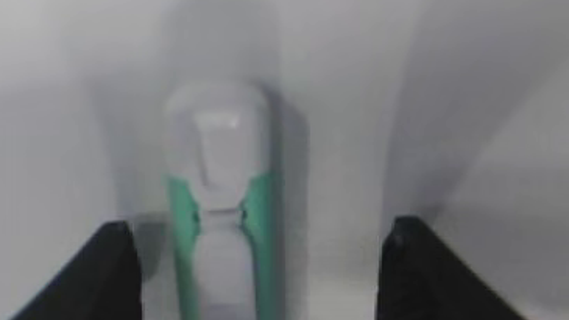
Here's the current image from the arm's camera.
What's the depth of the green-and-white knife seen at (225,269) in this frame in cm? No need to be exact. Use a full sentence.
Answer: The camera's distance to the green-and-white knife seen at (225,269) comes out to 11 cm.
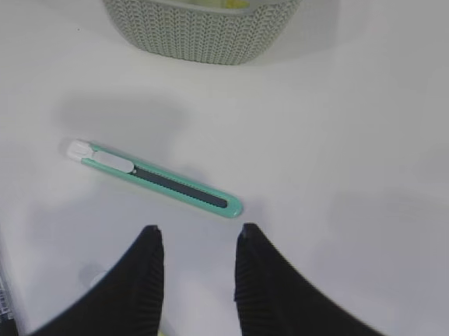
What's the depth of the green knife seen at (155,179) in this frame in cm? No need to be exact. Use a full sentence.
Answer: The camera's distance to the green knife seen at (155,179) comes out to 27 cm.
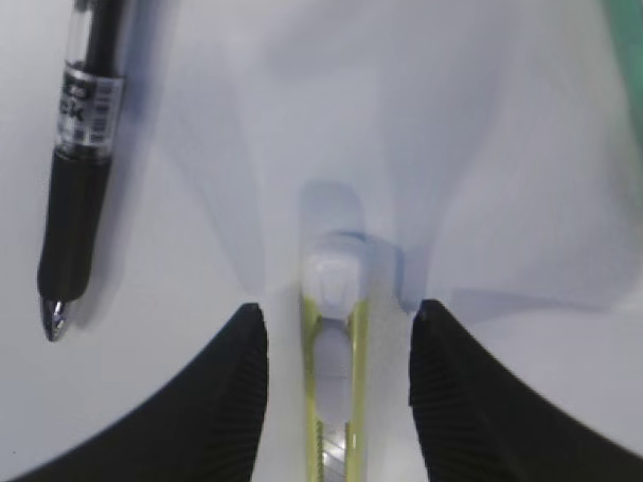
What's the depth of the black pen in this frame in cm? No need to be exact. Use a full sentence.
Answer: The camera's distance to the black pen comes out to 11 cm.
